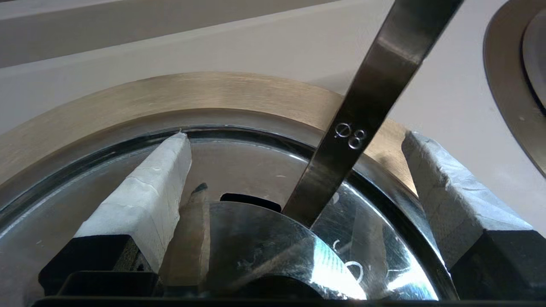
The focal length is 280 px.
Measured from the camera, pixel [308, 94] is 151 mm away.
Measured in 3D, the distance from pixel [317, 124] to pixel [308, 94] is 20 mm.
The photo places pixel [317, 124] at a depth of 142 mm.
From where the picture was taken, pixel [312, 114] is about 145 mm away.
